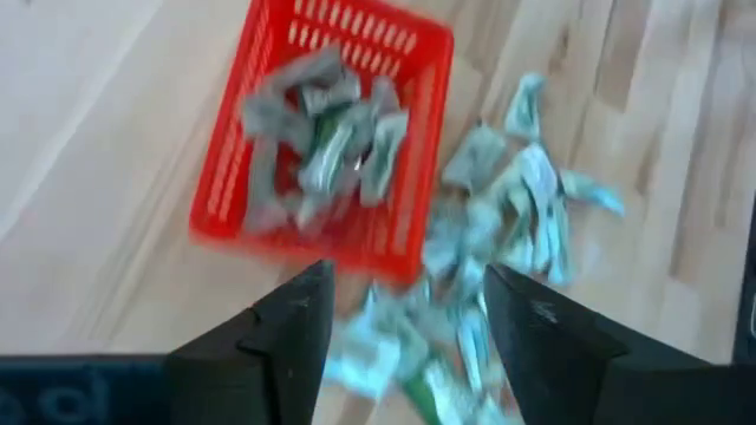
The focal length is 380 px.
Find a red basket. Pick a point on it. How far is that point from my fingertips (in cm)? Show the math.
Where the fingertips would meet: at (416, 283), depth ≈ 11.0 cm
Red basket: at (397, 46), depth ≈ 24.3 cm
Ahead = object depth - fingertip depth = 24.3 - 11.0 = 13.3 cm
Right of the fingertips ≈ 0.0 cm
Down from the fingertips ≈ -12.7 cm
Distance = √(ahead² + right² + down²) = √(13.3² + 0.0² + (-12.7)²) = 18.4 cm
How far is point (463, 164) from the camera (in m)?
0.283
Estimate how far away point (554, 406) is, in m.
0.075
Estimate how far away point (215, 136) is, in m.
0.179
